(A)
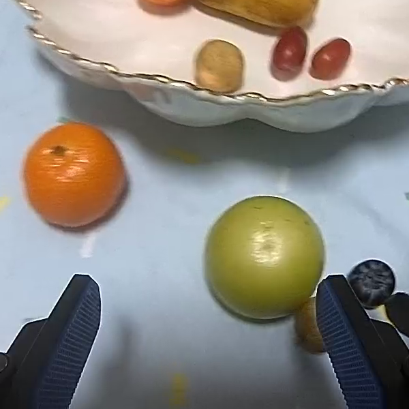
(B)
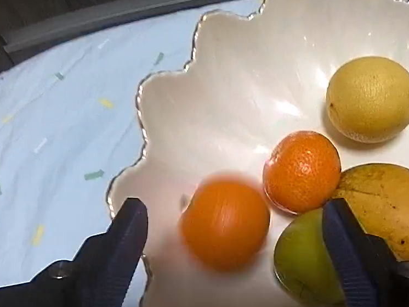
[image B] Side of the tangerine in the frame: right.
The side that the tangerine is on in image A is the left.
